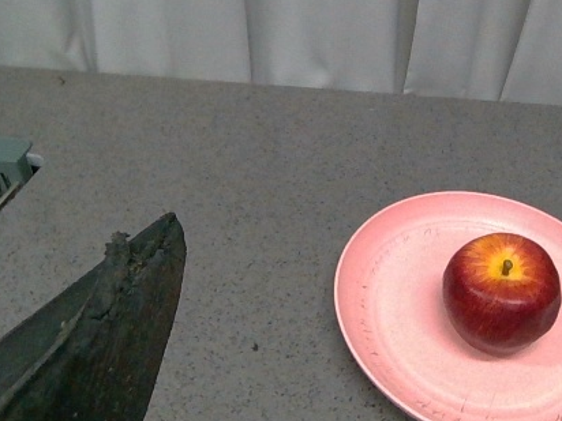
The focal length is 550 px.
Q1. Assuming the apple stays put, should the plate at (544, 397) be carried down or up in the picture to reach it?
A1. Up

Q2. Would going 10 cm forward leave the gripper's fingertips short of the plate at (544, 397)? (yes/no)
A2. Yes

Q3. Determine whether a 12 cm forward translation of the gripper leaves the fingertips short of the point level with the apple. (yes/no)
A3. Yes

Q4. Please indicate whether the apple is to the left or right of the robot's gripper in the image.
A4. Right

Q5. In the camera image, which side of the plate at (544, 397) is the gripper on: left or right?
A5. Left

